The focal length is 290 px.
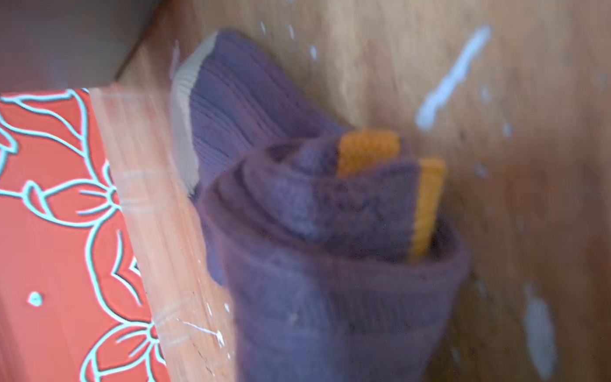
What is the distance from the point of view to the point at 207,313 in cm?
22.9

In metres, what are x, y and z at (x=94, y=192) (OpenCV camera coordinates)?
(-0.346, 0.004, 0.515)

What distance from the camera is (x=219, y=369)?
0.24 m

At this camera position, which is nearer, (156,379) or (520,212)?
(520,212)

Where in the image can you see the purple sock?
[331,273]

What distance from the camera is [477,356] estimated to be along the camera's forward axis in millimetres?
60

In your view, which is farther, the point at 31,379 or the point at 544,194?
the point at 31,379

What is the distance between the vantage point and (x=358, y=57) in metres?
0.07

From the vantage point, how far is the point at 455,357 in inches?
2.54

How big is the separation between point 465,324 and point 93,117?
0.62 meters

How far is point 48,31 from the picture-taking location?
0.16 metres

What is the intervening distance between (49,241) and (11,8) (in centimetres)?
45.9

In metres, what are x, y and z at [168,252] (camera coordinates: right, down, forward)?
(-0.133, 0.057, 0.296)

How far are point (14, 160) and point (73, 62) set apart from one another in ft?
1.22

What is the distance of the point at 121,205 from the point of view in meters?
0.50

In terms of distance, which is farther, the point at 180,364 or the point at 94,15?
the point at 180,364

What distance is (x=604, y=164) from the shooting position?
4.0 centimetres

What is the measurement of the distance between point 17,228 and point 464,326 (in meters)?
0.60
